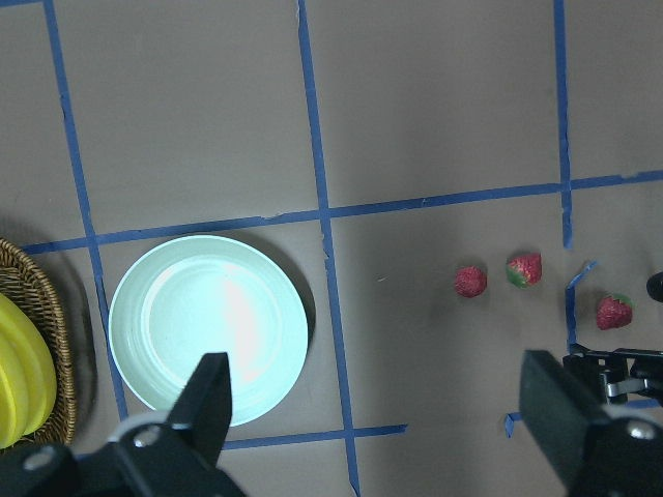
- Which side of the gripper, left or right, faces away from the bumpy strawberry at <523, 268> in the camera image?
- Left
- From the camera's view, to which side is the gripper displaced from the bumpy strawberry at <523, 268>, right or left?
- Left
